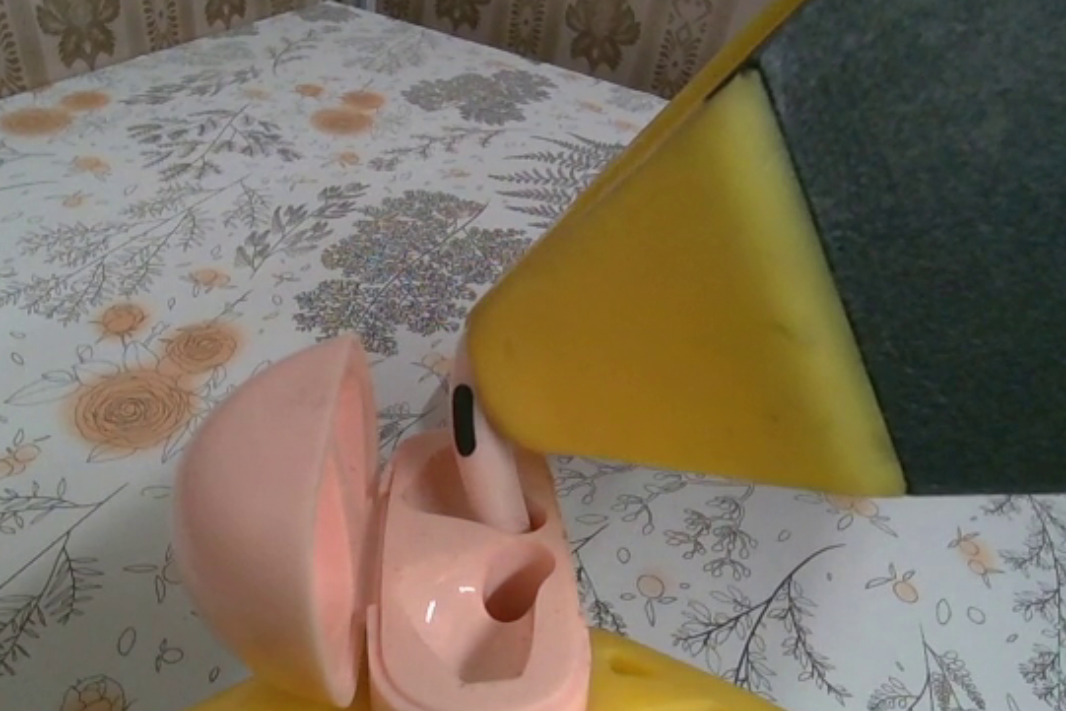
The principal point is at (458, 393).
What are the camera-frame x, y, z coordinates of the lid, in centimeters? The axes are x forward, y right, z up.
=> (6.5, -1.5, -0.6)
